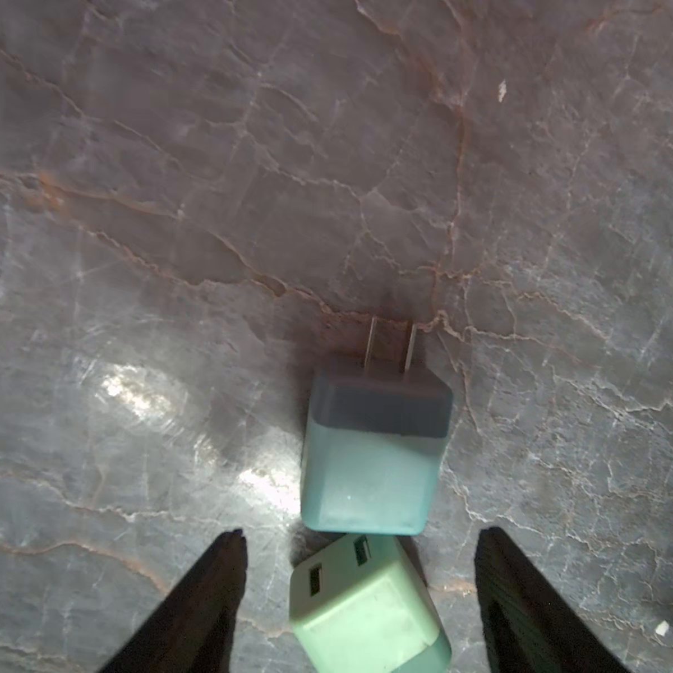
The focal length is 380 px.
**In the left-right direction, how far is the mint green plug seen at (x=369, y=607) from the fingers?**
Right 0.3 cm

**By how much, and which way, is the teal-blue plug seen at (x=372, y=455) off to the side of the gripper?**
Right 0.3 cm

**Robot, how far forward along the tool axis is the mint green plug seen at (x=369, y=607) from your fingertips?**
0.7 cm

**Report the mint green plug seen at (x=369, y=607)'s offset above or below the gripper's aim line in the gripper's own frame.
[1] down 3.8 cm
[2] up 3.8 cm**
1

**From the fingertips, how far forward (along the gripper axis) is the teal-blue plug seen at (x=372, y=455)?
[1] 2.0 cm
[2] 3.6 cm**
1

